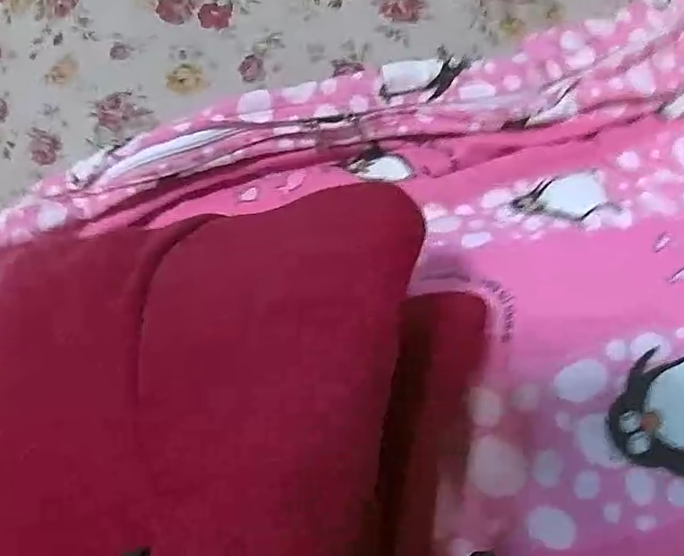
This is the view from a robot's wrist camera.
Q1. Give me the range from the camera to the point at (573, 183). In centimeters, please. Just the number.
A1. 25.9

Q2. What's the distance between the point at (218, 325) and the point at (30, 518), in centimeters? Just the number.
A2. 7.4

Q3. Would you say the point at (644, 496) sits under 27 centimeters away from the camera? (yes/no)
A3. yes

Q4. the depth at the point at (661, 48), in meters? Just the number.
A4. 0.254

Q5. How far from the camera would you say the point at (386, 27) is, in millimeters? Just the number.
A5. 309

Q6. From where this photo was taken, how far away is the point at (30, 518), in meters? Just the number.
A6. 0.120

